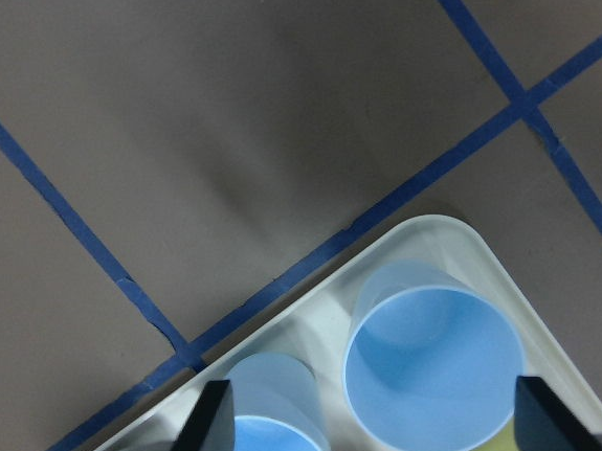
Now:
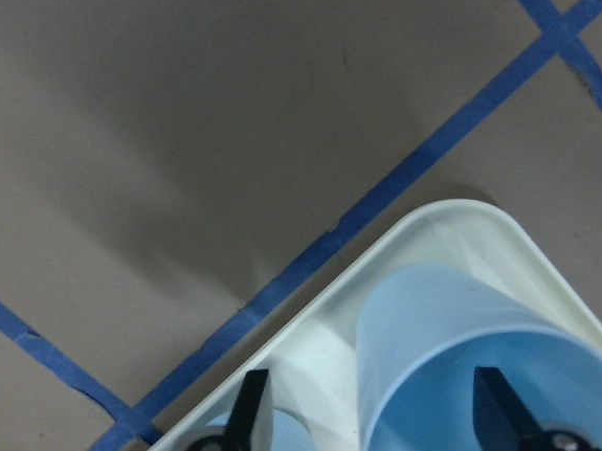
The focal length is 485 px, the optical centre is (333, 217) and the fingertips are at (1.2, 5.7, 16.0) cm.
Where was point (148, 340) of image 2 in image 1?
[207, 294]
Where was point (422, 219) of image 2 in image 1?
[412, 227]
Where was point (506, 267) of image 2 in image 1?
[473, 270]
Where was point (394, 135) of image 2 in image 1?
[397, 166]
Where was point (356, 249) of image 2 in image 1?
[363, 245]
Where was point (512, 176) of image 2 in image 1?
[482, 203]
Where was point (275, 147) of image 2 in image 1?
[312, 166]
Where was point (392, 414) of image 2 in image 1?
[369, 355]
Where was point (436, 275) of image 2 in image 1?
[418, 269]
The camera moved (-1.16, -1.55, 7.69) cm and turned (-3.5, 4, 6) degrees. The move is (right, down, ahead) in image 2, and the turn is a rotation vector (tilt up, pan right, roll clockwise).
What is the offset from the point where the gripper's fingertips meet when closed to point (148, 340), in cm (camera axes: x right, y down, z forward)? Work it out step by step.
Same point in image 1: (207, 294)
Lens distortion: small
With the camera's turn undone = (207, 294) rotated by (3.5, -4, -6) degrees = (179, 280)
Disparity in y = 280 - 340 = -60 px
Pixels from centre = 280 - 217 = 63 px
Depth = (focal length × move down - pixels from centre × move ahead) / disparity = (485 × (-1.55) - 63 × 7.69) / (-60) = (-751.75 - 484.47) / (-60) = -1236.22 / (-60) = 20.6 cm
Right of the camera = (x - centre x) × depth / focal length = (148 - 333) × 20.6 / 485 = -7.9 cm
Down from the camera = (y - centre y) × depth / focal length = (340 - 217) × 20.6 / 485 = 5.2 cm
From the fingertips = (right, down, depth) - fingertips = (-7.9, 5.2, 20.6) - (1.2, 5.7, 16.0) = (-9.1, -0.5, 4.6) cm
Would closing now pinch that exact spot? no
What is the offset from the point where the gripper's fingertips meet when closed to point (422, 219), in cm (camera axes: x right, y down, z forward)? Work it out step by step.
Same point in image 1: (412, 227)
Lens distortion: small
With the camera's turn undone = (412, 227) rotated by (3.5, -4, -6) degrees = (377, 191)
Disparity in x = 377 - 422 = -45 px
Pixels from centre = 377 - 333 = 44 px
Depth = (focal length × move right - pixels from centre × move ahead) / disparity = (485 × (-1.16) - 44 × 7.69) / (-45) = (-562.6 - 338.36) / (-45) = -900.96 / (-45) = 20.0 cm
Right of the camera = (x - centre x) × depth / focal length = (422 - 333) × 20.0 / 485 = 3.7 cm
Down from the camera = (y - centre y) × depth / focal length = (219 - 217) × 20.0 / 485 = 0.1 cm
From the fingertips = (right, down, depth) - fingertips = (3.7, 0.1, 20.0) - (1.2, 5.7, 16.0) = (2.5, -5.6, 4.0) cm
Would closing now pinch that exact spot? no
